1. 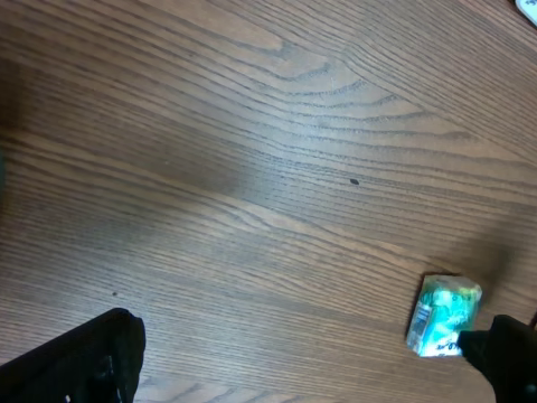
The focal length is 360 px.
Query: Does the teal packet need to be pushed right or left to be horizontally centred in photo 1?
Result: left
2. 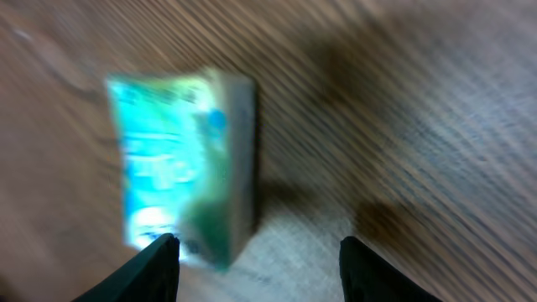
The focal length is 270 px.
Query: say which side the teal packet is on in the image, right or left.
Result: left
